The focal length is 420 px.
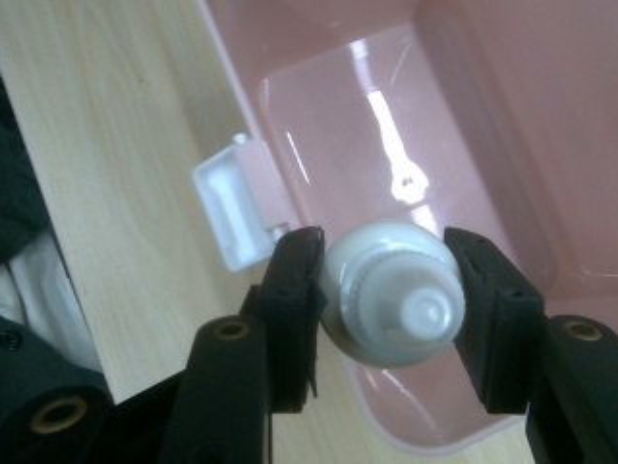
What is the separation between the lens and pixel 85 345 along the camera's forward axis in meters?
0.367

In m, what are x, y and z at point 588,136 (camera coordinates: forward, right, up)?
(0.201, 0.142, 0.049)

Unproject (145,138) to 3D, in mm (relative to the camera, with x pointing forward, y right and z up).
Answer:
(282, -106, 61)

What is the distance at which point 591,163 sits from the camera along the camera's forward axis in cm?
20.6

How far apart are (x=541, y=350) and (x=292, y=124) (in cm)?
23.7

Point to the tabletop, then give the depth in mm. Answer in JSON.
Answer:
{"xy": [107, 124], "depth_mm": 284}

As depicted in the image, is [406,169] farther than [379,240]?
Yes

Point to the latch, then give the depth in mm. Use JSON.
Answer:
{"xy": [226, 203], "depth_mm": 170}

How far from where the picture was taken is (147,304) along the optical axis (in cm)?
27.3

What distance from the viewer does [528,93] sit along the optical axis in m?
0.234

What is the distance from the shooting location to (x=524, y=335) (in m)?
0.070

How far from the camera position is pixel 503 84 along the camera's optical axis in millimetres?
254

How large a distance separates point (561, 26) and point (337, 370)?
0.739ft

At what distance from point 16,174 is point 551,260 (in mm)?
428

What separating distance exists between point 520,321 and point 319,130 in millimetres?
227

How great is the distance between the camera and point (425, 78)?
11.02 inches

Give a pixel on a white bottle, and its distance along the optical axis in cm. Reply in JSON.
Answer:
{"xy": [393, 290], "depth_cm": 7.4}

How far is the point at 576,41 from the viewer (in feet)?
0.608

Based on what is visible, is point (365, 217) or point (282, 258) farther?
point (365, 217)

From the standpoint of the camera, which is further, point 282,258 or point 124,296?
point 124,296
